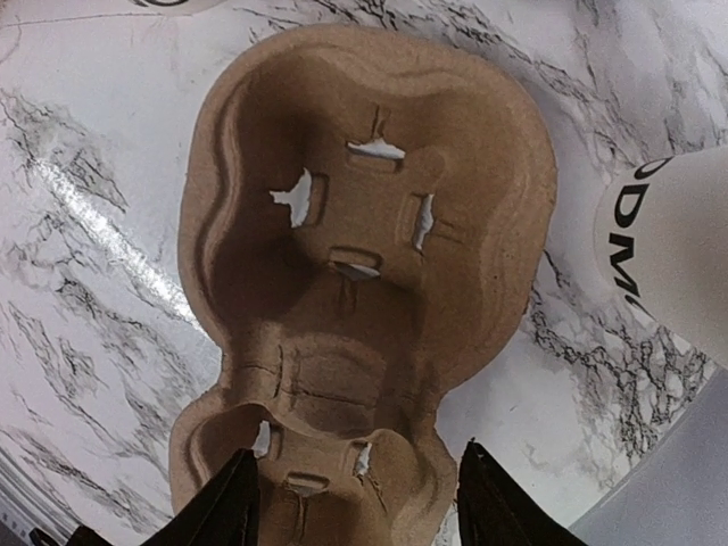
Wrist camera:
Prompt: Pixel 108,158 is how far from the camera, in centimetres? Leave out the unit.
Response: 14.2

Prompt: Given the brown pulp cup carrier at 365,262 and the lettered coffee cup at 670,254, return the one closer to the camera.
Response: lettered coffee cup

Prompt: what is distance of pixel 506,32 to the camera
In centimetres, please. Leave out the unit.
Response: 13.1

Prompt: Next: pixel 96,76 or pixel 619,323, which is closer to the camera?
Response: pixel 96,76

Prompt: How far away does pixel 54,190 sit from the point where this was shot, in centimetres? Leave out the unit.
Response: 14.4

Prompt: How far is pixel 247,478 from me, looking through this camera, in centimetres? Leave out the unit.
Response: 8.5

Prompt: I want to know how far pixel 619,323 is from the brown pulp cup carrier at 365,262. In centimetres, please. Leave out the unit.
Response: 12.4

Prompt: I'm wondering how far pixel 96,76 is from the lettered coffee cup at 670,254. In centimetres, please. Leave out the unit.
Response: 23.3

